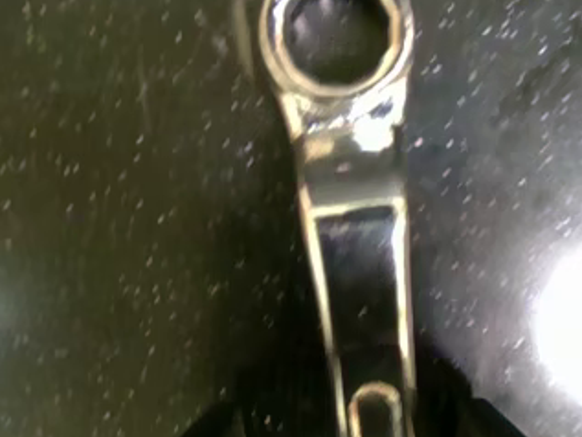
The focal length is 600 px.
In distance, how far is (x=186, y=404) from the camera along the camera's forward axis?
0.099 meters

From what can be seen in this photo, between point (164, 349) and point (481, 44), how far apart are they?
0.227ft

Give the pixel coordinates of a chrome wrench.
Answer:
(353, 237)

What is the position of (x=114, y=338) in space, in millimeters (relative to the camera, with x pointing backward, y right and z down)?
(-100, -29, 20)

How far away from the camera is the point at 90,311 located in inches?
3.92

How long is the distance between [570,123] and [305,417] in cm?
6.2

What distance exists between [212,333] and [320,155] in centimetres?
3.5

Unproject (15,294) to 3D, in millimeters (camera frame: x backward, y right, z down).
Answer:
(-101, -45, 13)

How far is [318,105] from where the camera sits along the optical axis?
0.278ft

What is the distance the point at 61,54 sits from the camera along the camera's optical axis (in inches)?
3.76

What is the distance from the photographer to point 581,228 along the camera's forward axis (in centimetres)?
8.8

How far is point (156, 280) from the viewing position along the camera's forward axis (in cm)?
9.8

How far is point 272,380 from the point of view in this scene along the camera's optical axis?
0.097m

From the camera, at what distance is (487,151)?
0.089m
